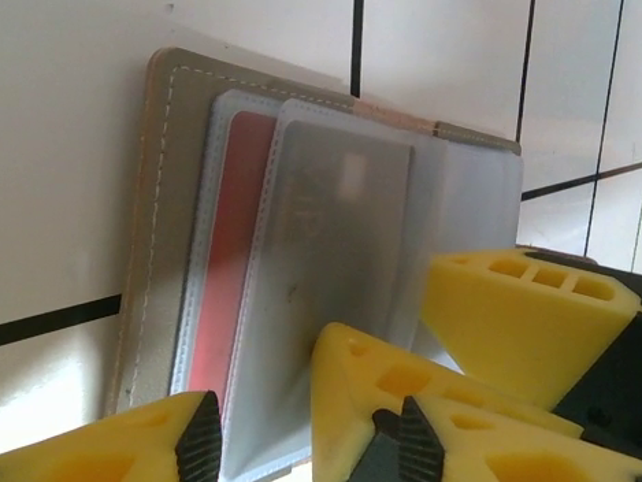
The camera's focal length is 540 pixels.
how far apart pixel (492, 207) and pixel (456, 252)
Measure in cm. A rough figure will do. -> 3 cm.
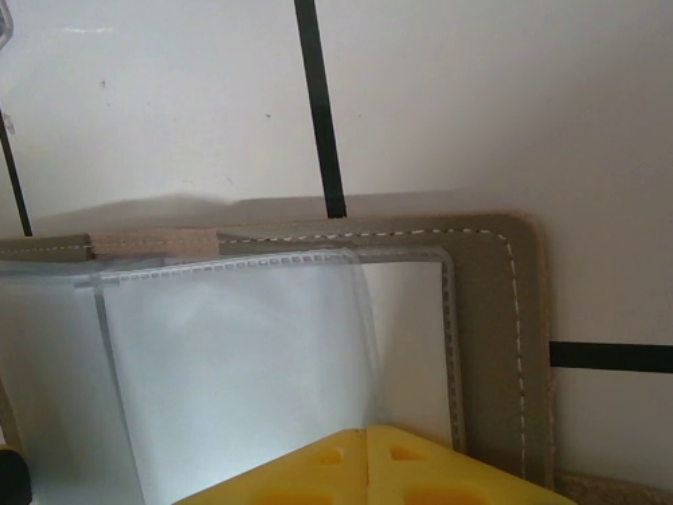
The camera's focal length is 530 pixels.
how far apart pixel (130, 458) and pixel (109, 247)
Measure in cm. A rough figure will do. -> 5 cm.
